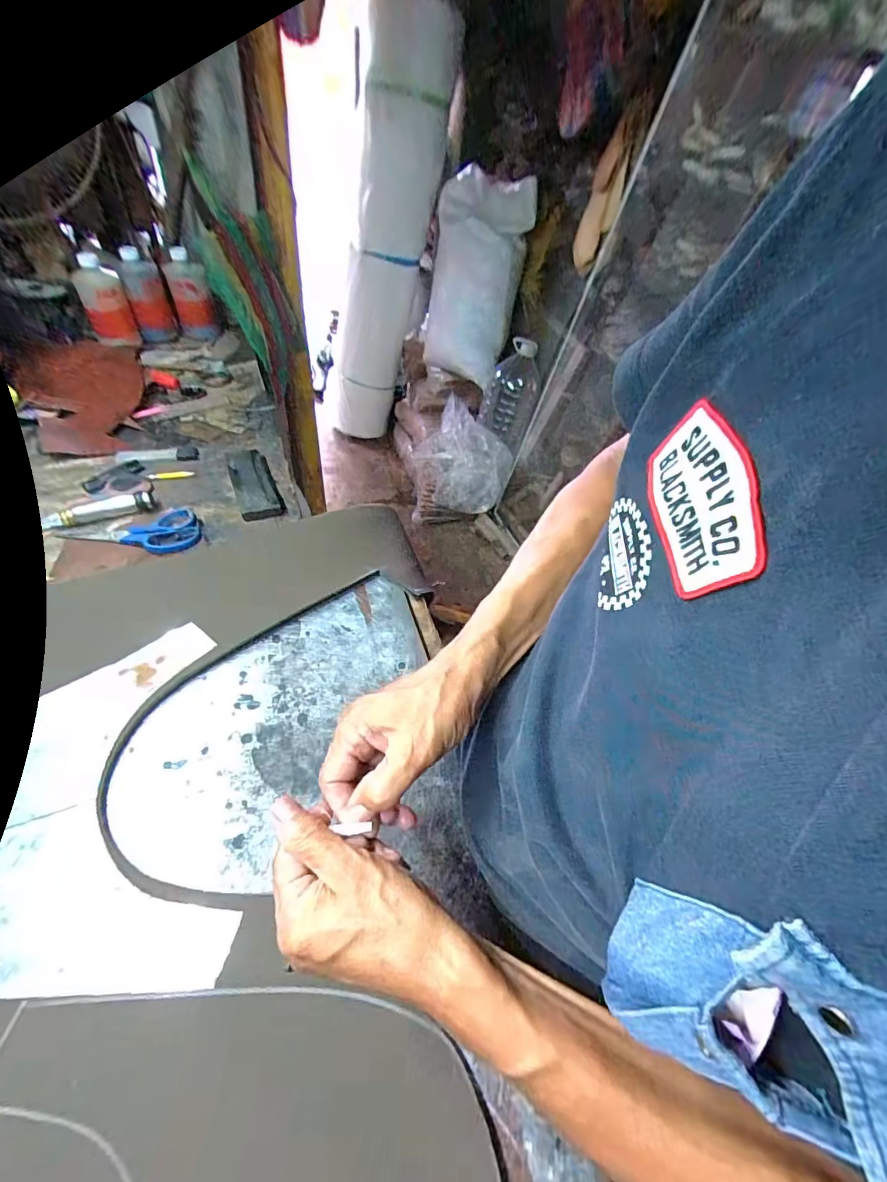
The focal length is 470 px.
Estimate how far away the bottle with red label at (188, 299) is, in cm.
93.9
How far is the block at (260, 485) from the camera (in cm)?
68.2
